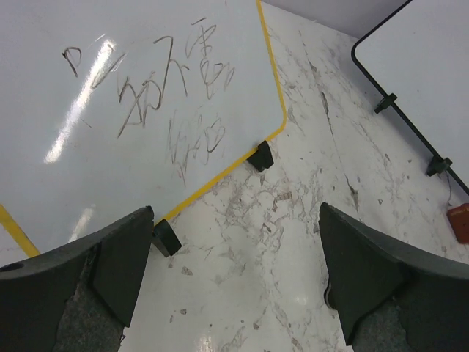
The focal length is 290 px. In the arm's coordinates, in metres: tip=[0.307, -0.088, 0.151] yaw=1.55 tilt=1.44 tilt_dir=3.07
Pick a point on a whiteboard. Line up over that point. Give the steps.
Whiteboard: at (135, 100)
Where the gripper would land: (175, 272)
Error right in the image ≈ -0.064 m
Error up in the image ≈ 0.104 m
Image right, in the arm's axes = (cos(yaw), sin(yaw)) = (cos(1.55), sin(1.55)) = (0.021, 1.000)
Image up, in the arm's axes = (-sin(yaw), cos(yaw)) = (-1.000, 0.021)
Move = error right * image right + error up * image up = -0.064 * (0.021, 1.000) + 0.104 * (-1.000, 0.021) = (-0.105, -0.062) m
Target = tip + move = (0.307, -0.088) + (-0.105, -0.062) = (0.202, -0.150) m
Length of the move = sqrt((-0.105)^2 + (-0.062)^2) = 0.122 m
Lined up already (within 0.02 m)? 0.122 >= 0.02, so no
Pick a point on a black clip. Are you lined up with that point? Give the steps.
Black clip: at (261, 159)
Where the gripper would land: (175, 272)
Error right in the image ≈ 0.077 m
Error up in the image ≈ 0.128 m
Image right, in the arm's axes = (cos(yaw), sin(yaw)) = (cos(1.55), sin(1.55)) = (0.021, 1.000)
Image up, in the arm's axes = (-sin(yaw), cos(yaw)) = (-1.000, 0.021)
Move = error right * image right + error up * image up = 0.077 * (0.021, 1.000) + 0.128 * (-1.000, 0.021) = (-0.126, 0.080) m
Target = tip + move = (0.307, -0.088) + (-0.126, 0.080) = (0.181, -0.008) m
Length of the move = sqrt((-0.126)^2 + 0.080^2) = 0.149 m
Lined up (within 0.02 m)? 0.149 >= 0.02, so no
